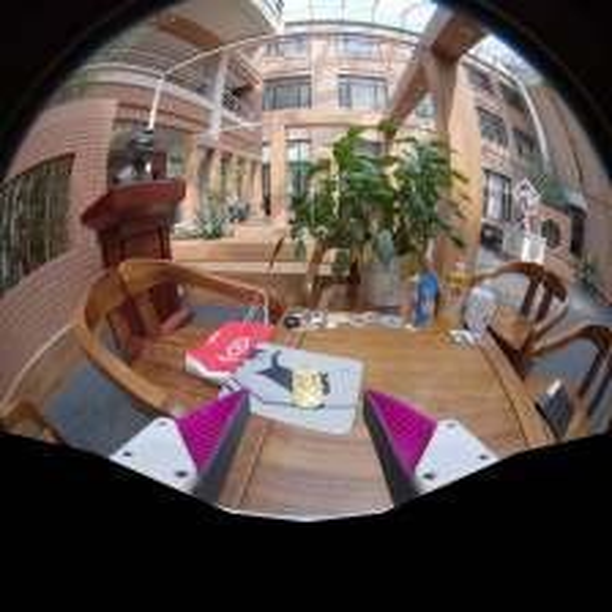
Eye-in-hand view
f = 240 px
> Tell which is farther away: the surface at (299,484) or the surface at (397,337). Answer in a sentence.
Given the surface at (299,484) and the surface at (397,337), the farther one from the lens is the surface at (397,337).
> distance from the surface at (506,282) to the surface at (454,266)? Answer in a sentence.
From the surface at (506,282) to the surface at (454,266) it is 2343 mm.
> quick q: the surface at (375,178) farther from cam than the surface at (454,266)? True or false?
False
> Please report the distance between the lens and the surface at (211,495). Answer in a sentence.
The depth of the surface at (211,495) is 68 mm.
> How long would a straight line from the surface at (405,465) to the surface at (211,495) be? Answer in a sentence.
The distance of the surface at (405,465) from the surface at (211,495) is about 81 mm.
> Which is closest to the camera between the surface at (405,465) and the surface at (506,282)? Answer in a sentence.
Depth-wise, of the surface at (405,465) and the surface at (506,282), the nearer is the surface at (405,465).
